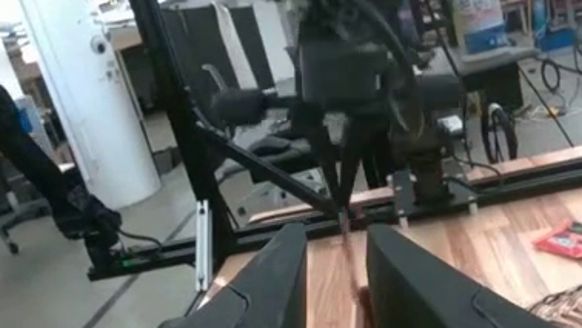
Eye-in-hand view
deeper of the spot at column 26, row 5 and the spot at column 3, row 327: the spot at column 26, row 5
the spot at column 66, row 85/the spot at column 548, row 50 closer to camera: the spot at column 66, row 85
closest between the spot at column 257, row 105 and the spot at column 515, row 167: the spot at column 257, row 105
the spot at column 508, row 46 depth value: 1.18 m
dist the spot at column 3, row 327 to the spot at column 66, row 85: 1.85 m
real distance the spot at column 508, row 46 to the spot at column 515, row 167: 0.46 m
